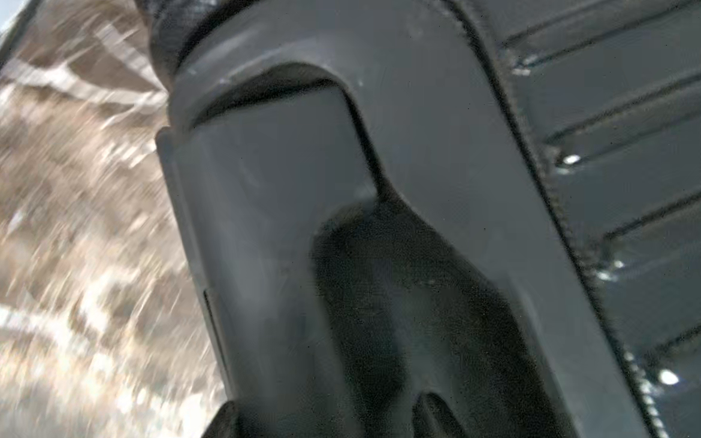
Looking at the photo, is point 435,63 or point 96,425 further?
point 96,425

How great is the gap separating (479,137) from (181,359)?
0.828ft

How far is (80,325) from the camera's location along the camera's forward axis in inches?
10.44

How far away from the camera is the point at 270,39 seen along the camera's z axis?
81mm

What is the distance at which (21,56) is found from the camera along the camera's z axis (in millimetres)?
283

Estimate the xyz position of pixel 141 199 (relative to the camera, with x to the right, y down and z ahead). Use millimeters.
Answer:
(-150, -13, 278)

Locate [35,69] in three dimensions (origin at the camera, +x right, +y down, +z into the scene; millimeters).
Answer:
(-237, -105, 282)

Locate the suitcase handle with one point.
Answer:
(275,242)

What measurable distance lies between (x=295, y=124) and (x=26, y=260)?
282 mm

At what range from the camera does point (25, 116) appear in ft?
0.91

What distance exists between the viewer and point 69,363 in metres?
0.26

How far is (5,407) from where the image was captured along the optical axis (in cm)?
25.5

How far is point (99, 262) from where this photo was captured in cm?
27.1

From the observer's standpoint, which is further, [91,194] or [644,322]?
[91,194]

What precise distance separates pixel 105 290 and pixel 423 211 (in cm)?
26.4

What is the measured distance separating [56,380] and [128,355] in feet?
0.15

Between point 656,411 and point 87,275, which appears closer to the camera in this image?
point 656,411

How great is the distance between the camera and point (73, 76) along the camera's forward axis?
284mm
